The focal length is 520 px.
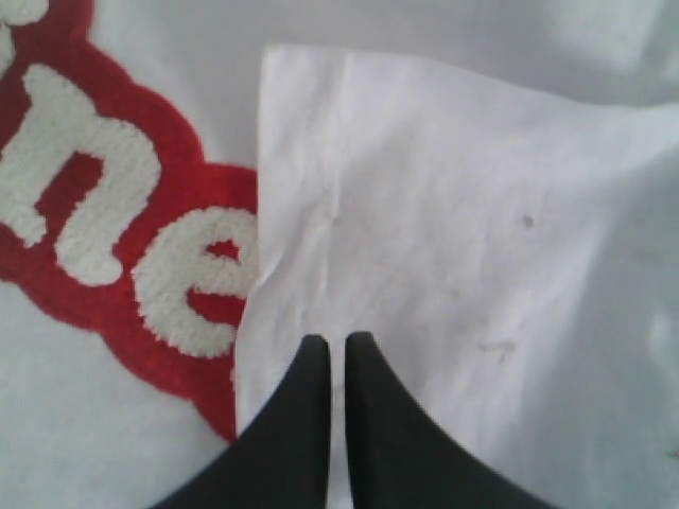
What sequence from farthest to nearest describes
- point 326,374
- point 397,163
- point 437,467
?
point 397,163 → point 326,374 → point 437,467

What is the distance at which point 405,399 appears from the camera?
87 millimetres

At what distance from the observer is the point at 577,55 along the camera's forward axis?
136 millimetres

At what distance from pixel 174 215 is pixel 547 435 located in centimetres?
12.0

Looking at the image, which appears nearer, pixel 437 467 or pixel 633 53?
pixel 437 467

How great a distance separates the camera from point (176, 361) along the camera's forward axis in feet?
0.49

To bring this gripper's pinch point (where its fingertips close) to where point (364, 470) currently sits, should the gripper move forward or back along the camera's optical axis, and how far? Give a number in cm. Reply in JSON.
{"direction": "back", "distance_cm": 5.2}

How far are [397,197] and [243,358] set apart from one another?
6.0 centimetres

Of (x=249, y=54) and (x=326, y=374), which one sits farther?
(x=249, y=54)

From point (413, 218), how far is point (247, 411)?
0.07 meters

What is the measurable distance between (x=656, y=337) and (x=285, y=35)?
0.426 ft

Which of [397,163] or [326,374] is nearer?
[326,374]

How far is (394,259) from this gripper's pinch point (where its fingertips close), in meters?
0.04

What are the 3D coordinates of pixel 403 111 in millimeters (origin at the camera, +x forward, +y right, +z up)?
(130, 16, 30)

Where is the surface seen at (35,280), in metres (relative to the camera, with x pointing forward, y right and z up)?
(0.146, -0.084, -0.013)

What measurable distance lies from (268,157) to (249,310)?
41 millimetres

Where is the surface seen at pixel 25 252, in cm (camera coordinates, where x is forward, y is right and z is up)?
(14.5, -8.6, -0.6)

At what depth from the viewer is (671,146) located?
0.14 meters

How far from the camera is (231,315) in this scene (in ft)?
0.49

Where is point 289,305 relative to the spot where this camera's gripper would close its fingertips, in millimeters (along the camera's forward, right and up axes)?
(19, -12, 12)

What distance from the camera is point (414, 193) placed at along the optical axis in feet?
0.45

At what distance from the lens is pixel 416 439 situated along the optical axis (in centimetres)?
7.5

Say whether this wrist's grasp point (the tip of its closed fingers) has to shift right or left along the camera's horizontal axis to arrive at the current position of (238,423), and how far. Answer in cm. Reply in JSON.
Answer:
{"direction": "left", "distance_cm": 2.7}

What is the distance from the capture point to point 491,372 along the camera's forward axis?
14.4cm

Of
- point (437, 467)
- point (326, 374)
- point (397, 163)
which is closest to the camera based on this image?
point (437, 467)

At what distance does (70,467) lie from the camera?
0.15 metres

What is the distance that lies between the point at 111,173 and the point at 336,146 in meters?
0.06
